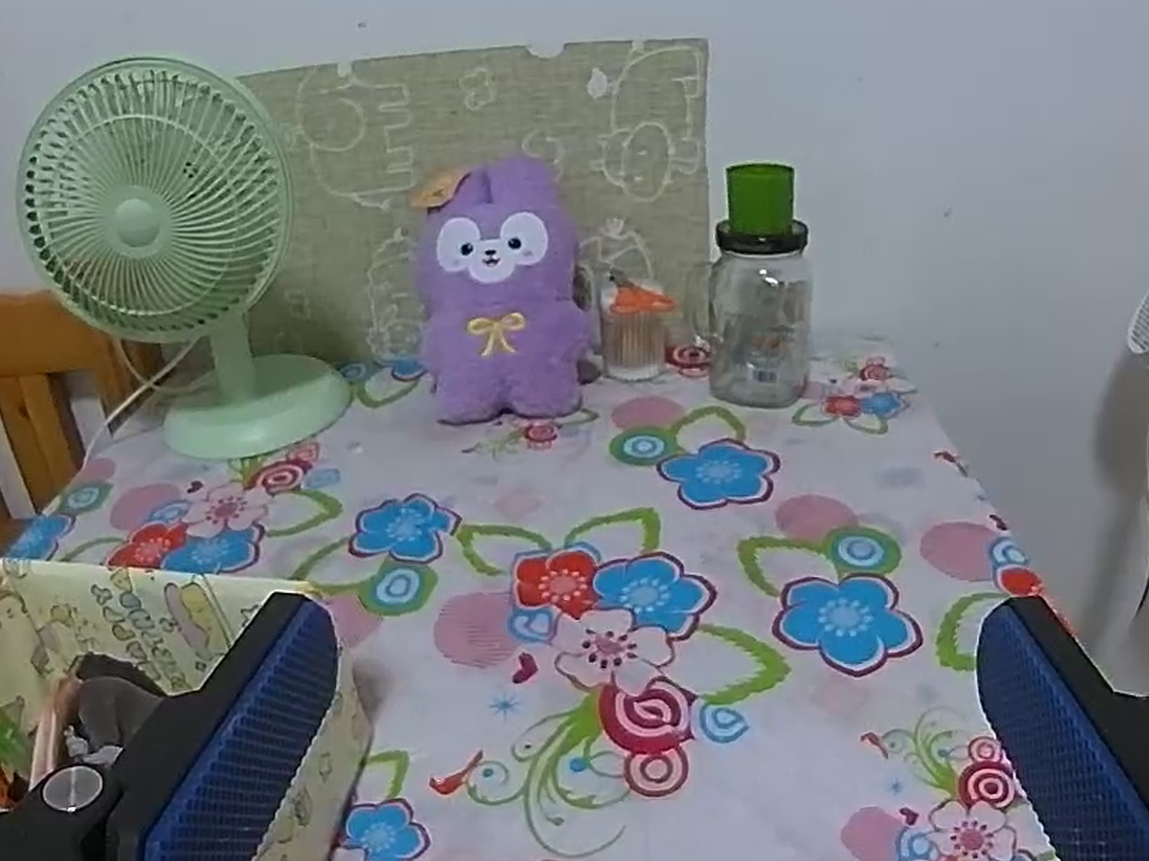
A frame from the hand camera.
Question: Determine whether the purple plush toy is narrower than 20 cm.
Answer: yep

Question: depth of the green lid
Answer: 64.6 cm

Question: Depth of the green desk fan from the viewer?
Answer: 52.2 cm

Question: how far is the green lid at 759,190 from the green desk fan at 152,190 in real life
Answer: 44.2 cm

